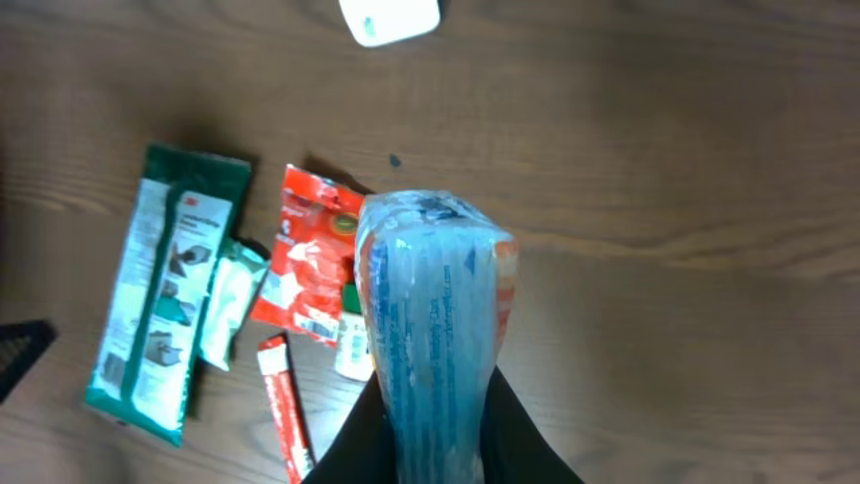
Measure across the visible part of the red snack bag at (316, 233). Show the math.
True span ≈ 15.2 cm
Opposite edges: (293, 330), (329, 181)
Apparent span = √((329 − 293)² + (330 − 181)²) = 153 px
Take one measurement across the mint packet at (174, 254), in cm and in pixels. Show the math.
True span ≈ 29.8 cm
Opposite edges: (131, 424), (201, 153)
Apparent span = √((201 − 131)² + (424 − 153)²) = 280 px
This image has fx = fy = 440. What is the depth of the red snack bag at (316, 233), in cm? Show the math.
Distance from the camera = focal length × true span / apparent span = 440 × 15.2 / 153 = 43.7 cm
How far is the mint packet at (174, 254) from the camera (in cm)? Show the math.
Distance from the camera = focal length × true span / apparent span = 440 × 29.8 / 280 = 46.8 cm
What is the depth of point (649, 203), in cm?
41.3
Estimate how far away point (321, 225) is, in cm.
41.8
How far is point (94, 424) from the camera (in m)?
0.491
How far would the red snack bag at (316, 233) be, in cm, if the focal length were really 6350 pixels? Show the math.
Distance from the camera = focal length × true span / apparent span = 6350 × 15.2 / 153 = 630.8 cm
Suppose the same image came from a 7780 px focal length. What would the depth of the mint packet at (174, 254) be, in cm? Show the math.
Distance from the camera = focal length × true span / apparent span = 7780 × 29.8 / 280 = 828.0 cm
